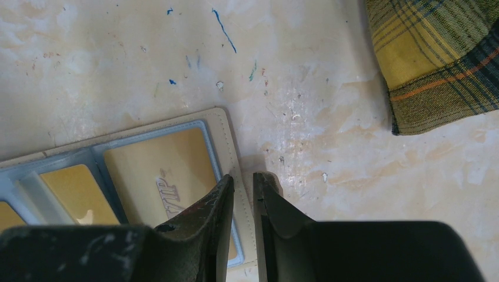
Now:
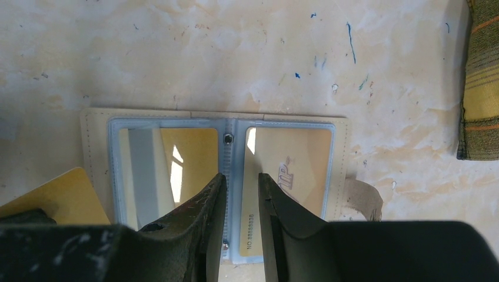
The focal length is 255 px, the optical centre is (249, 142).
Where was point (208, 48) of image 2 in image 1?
[66, 76]
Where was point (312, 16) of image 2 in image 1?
[168, 12]
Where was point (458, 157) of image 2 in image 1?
[393, 133]
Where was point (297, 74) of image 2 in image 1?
[172, 81]
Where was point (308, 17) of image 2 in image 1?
[164, 14]
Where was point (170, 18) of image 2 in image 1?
[14, 53]
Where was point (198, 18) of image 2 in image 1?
[43, 47]
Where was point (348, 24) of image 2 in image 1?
[214, 10]
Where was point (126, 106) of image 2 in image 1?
[3, 152]
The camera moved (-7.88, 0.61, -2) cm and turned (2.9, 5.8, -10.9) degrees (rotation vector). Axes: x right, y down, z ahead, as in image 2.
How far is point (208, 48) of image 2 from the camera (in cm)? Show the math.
In image 1: (66, 76)
Lens distortion: small
With the camera's turn undone = (66, 76) rotated by (-2.9, -5.8, 10.9) degrees = (43, 47)
Disparity in x = 43 − 208 = -165 px
Pixels from centre = 43 − 249 = -206 px
Depth = (focal length × move right − pixels from centre × move ahead) ÷ disparity = (255 × (-7.88) − (-206) × (-2)) ÷ (-165) = (-2009.4 − 412) ÷ (-165) = -2421.4 ÷ (-165) = 14.7 cm
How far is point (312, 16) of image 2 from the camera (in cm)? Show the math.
In image 1: (168, 12)
Lens distortion: small
With the camera's turn undone = (168, 12) rotated by (-2.9, -5.8, 10.9) degrees = (167, 9)
Disparity in x = 167 − 312 = -145 px
Pixels from centre = 167 − 249 = -82 px
Depth = (focal length × move right − pixels from centre × move ahead) ÷ disparity = (255 × (-7.88) − (-82) × (-2)) ÷ (-145) = (-2009.4 − 164) ÷ (-145) = -2173.4 ÷ (-145) = 15.0 cm
